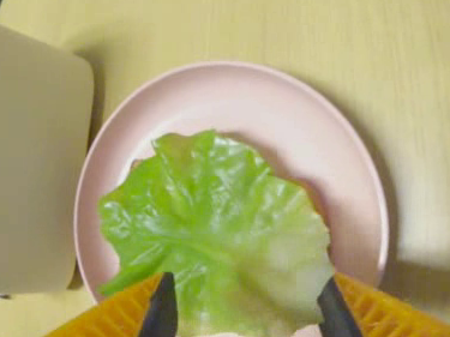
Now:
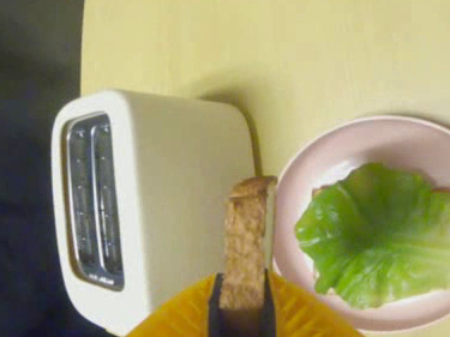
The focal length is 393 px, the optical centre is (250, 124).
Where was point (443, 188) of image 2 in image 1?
[295, 177]
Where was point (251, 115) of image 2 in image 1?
[104, 71]
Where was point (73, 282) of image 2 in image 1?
out of view
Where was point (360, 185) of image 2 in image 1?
[180, 153]
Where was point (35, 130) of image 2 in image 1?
out of view
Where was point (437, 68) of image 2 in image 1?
[314, 19]
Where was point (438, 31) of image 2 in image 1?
out of view
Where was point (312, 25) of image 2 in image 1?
out of view
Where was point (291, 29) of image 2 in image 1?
out of view
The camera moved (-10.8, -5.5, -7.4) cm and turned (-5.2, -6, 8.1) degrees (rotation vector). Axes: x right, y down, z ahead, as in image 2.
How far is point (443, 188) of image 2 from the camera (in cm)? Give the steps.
In image 1: (295, 177)
Lens distortion: too large to triangulate
Depth ~ 29.2 cm
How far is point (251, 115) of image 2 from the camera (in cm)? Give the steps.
In image 1: (104, 71)
Lens distortion: too large to triangulate
Depth ~ 42.2 cm
